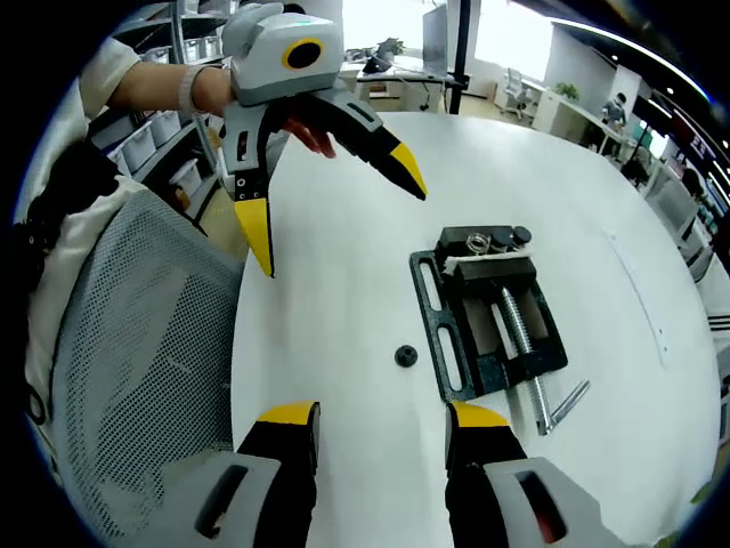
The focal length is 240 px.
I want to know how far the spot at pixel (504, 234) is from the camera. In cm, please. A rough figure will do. 19
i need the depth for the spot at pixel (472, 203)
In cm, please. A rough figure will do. 30
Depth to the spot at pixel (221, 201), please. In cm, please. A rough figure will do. 154
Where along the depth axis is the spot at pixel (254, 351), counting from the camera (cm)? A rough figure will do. 20
